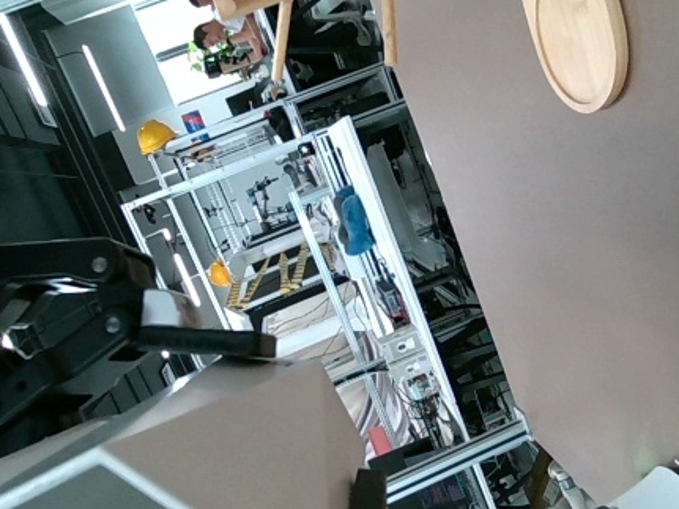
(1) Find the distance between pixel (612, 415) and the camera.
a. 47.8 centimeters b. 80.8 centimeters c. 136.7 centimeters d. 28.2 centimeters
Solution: b. 80.8 centimeters
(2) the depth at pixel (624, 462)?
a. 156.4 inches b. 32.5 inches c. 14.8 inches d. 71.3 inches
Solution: b. 32.5 inches
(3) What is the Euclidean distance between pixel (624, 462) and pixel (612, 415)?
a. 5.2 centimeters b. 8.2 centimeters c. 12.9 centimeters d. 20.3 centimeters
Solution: b. 8.2 centimeters
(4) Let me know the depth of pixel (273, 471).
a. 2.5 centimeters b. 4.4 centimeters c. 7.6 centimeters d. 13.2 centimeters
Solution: d. 13.2 centimeters
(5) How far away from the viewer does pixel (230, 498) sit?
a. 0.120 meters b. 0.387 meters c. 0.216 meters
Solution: a. 0.120 meters
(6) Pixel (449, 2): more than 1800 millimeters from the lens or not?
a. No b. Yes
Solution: a. No
